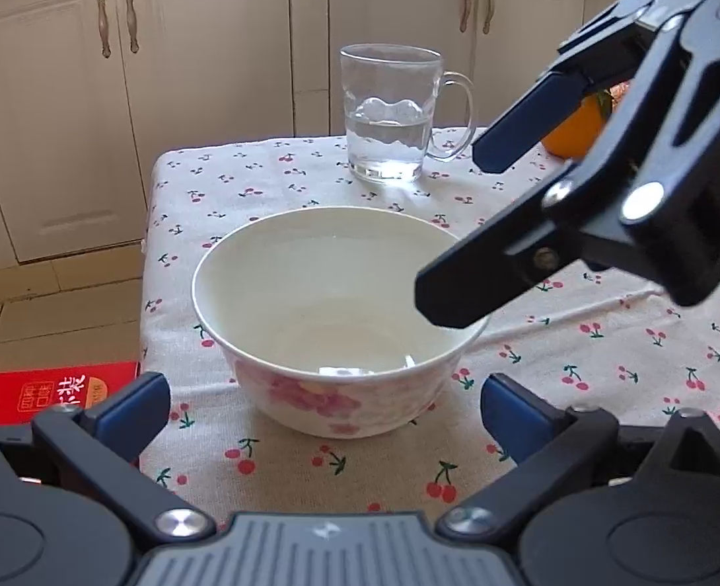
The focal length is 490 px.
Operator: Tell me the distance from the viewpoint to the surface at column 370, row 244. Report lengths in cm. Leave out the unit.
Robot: 22.3
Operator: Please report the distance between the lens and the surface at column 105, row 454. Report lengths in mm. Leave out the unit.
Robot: 77
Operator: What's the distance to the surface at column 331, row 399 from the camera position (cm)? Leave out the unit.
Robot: 14.8
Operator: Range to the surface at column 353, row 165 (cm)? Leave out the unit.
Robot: 38.4
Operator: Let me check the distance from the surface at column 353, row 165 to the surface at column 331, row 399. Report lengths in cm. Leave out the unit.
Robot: 27.2
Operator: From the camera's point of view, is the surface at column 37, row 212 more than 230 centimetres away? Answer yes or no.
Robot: no
